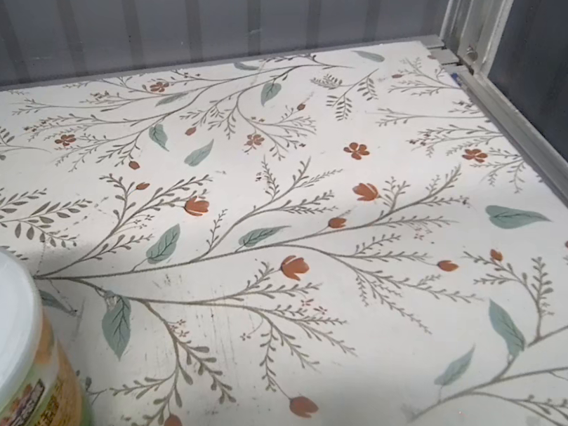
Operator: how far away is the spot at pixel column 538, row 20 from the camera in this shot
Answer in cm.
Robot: Somewhere near 42.5 cm.
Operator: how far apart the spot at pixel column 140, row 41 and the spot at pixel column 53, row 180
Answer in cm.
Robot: That's roughly 18.4 cm.
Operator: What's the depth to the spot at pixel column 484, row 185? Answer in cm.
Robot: That's 31.6 cm.
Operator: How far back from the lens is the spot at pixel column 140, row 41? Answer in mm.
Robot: Close to 435 mm.
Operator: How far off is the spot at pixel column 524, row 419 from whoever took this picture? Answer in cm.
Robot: It's about 21.3 cm away.
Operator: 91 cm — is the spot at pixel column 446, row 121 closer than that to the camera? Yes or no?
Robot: Yes
